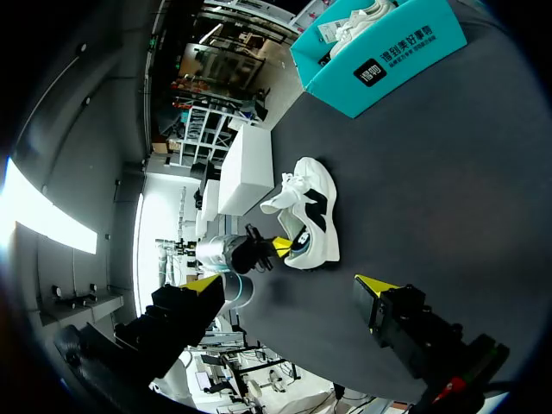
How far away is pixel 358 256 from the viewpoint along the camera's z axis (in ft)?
1.17

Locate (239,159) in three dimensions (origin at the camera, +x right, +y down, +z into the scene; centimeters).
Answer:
(-19.5, -20.9, 67.4)

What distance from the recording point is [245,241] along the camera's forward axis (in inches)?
17.28

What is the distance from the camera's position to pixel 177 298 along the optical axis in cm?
6.3

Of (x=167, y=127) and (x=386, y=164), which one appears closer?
(x=386, y=164)

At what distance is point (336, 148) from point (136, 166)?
553.1 centimetres

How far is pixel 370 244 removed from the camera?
1.095 ft

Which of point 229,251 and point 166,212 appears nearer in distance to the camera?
point 229,251

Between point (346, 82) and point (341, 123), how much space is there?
0.15 metres

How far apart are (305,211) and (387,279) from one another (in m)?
0.22

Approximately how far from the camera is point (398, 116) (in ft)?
0.94

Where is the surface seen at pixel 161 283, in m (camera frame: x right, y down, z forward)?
(-1.147, 0.642, 1.248)

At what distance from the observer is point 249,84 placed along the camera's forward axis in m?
4.45

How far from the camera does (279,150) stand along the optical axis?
701 millimetres

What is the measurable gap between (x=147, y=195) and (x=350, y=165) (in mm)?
5293

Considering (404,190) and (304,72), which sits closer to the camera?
(404,190)

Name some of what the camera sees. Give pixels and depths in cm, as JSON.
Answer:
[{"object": "shoe", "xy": [308, 213], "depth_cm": 39.2}]

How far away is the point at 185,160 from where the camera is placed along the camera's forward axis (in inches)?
173.45
